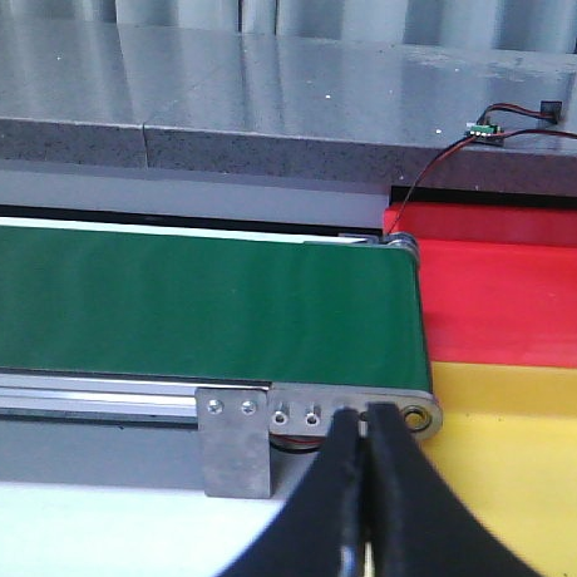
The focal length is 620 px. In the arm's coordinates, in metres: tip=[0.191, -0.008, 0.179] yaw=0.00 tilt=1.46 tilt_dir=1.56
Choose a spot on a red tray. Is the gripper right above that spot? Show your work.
Red tray: pixel (528, 287)
Where the gripper would land: below the image
Offset right in the image: about 0.142 m
Offset up in the image: about 0.373 m
Image right, in the arm's axes = (cos(yaw), sin(yaw)) = (cos(0.00), sin(0.00)) = (1.000, 0.000)
Image up, in the arm's axes = (-sin(yaw), cos(yaw)) = (0.000, 1.000)
Move = offset right * image right + offset up * image up = 0.142 * (1.000, 0.000) + 0.373 * (0.000, 1.000) = (0.142, 0.373) m
New position = tip + move = (0.191, -0.008) + (0.142, 0.373) = (0.333, 0.365) m
Distance to move = sqrt(0.142^2 + 0.373^2) = 0.399 m
Lined up (within 0.02 m)? 0.399 >= 0.02, so no
